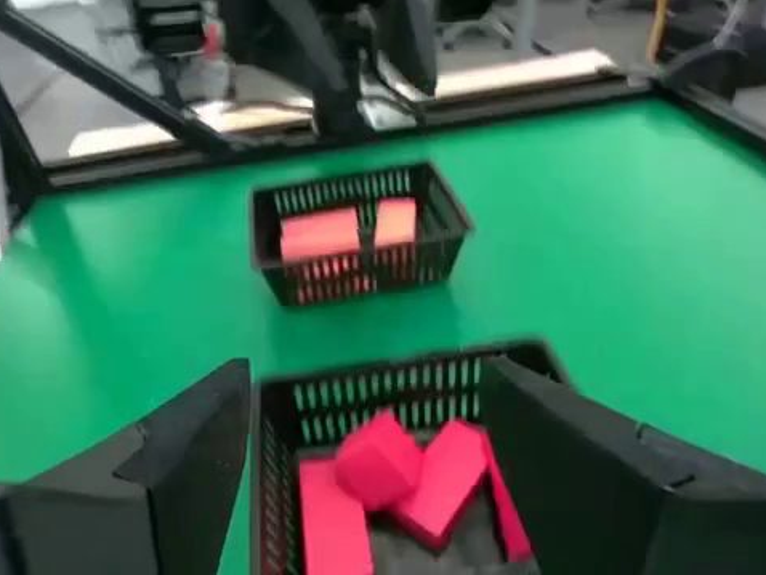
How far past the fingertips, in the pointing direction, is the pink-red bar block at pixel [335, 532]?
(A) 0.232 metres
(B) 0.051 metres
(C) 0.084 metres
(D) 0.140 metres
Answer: (C)
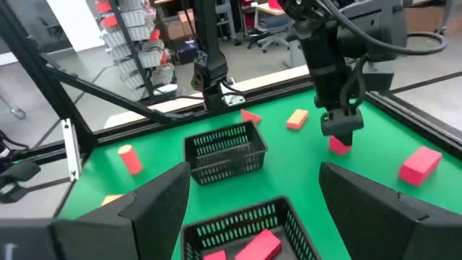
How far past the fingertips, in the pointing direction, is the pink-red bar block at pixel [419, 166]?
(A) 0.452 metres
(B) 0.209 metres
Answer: (B)
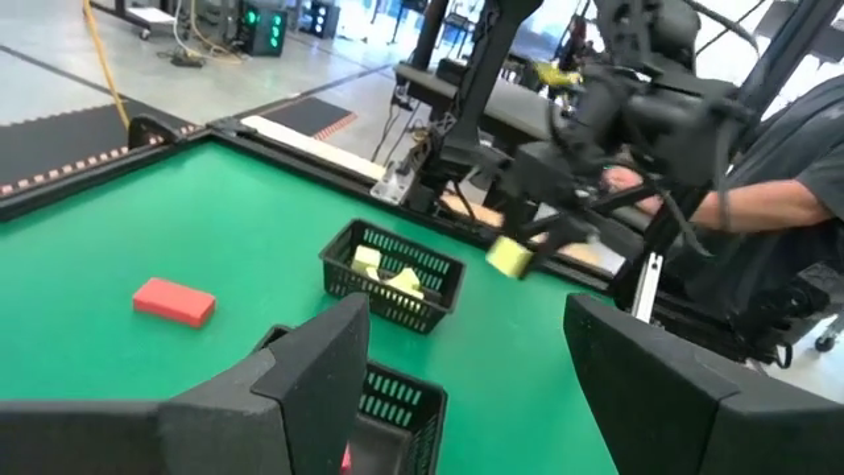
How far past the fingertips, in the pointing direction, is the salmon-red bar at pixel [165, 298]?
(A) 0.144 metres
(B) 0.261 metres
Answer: (B)
